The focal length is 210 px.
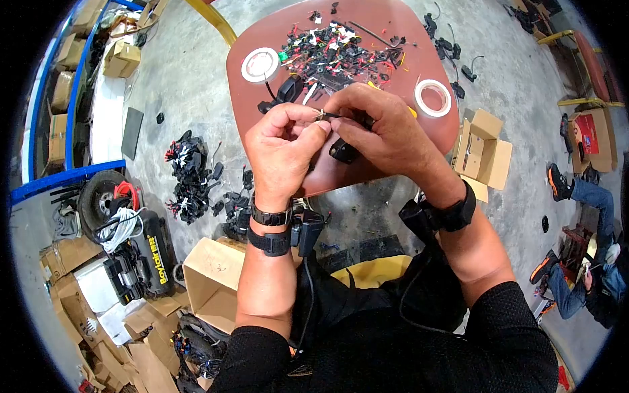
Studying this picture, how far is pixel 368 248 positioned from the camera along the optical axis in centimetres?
73.3

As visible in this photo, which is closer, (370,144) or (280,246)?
(370,144)

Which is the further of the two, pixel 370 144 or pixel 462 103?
pixel 462 103

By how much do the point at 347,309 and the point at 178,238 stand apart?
1.076 meters

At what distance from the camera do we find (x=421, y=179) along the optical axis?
0.204 metres

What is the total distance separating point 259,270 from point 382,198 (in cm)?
60.4

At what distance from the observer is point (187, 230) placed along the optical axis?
983mm

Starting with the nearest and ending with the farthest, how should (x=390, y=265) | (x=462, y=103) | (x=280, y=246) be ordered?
(x=280, y=246)
(x=390, y=265)
(x=462, y=103)

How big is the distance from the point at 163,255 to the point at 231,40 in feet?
3.722

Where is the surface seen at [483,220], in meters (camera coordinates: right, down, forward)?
(0.222, 0.031, 0.202)

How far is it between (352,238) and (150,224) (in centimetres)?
101.9

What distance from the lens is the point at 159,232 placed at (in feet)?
2.969

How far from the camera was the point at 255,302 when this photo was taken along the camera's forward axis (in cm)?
27.3

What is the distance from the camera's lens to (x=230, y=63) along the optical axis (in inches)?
12.72

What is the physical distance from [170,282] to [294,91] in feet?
4.227

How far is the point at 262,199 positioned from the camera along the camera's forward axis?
9.25 inches

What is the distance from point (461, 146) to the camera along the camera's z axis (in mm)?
539

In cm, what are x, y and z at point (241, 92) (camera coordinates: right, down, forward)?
(-13.6, -18.9, 32.7)

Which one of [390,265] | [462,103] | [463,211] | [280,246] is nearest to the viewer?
[463,211]

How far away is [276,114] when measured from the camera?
201 mm

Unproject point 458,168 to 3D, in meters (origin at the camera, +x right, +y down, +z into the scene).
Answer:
(0.484, -0.097, 0.566)

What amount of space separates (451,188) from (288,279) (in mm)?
250

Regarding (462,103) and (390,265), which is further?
(462,103)
